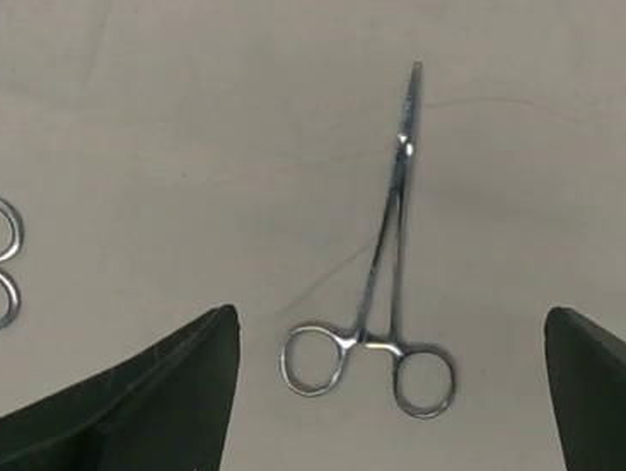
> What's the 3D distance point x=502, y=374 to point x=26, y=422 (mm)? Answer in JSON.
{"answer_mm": 187}
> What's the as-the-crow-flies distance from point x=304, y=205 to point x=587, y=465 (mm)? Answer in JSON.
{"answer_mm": 153}
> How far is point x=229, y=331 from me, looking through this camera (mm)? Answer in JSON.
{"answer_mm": 142}
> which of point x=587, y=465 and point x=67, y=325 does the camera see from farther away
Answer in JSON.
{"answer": "point x=67, y=325"}
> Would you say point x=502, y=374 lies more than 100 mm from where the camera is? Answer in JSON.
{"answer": true}
